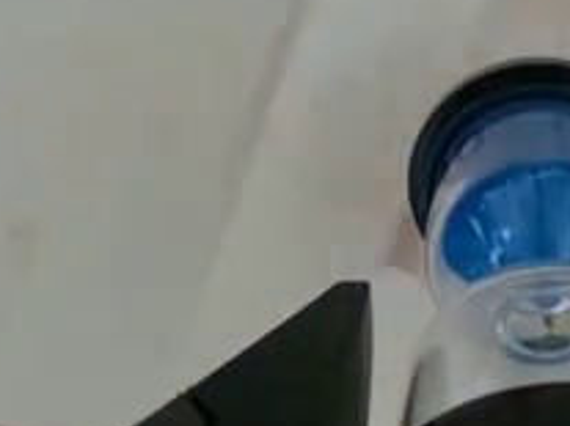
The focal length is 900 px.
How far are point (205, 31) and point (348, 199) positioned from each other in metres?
0.06

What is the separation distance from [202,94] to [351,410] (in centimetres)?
16.2

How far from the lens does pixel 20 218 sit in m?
0.25

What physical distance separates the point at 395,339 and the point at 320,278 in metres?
0.03

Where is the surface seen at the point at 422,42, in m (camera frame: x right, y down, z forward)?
(0.037, -0.045, 0.234)

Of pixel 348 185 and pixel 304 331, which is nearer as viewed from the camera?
pixel 304 331

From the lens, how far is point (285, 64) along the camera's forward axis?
239 mm

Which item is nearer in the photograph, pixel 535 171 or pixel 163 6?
pixel 535 171

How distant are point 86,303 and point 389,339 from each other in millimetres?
81

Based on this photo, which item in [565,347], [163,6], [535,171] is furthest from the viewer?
[163,6]

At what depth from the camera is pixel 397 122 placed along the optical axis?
0.780ft

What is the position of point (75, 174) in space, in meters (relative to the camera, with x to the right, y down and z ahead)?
(-0.053, -0.010, 0.249)

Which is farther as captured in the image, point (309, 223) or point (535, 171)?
point (309, 223)

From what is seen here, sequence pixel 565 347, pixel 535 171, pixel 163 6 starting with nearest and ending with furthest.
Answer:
pixel 565 347
pixel 535 171
pixel 163 6

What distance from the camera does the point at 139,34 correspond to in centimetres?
24.2

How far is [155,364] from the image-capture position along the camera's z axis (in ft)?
0.84

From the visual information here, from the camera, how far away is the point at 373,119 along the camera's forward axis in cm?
23.8

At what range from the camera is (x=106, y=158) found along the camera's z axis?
24.8 cm

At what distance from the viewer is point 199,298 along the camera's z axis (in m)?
0.25

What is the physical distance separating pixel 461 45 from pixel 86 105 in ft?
0.32

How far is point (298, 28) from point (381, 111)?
0.03 meters

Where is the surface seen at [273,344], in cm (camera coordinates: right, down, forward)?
(-0.1, 1.3, 9.0)

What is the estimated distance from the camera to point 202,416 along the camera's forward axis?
0.07 m
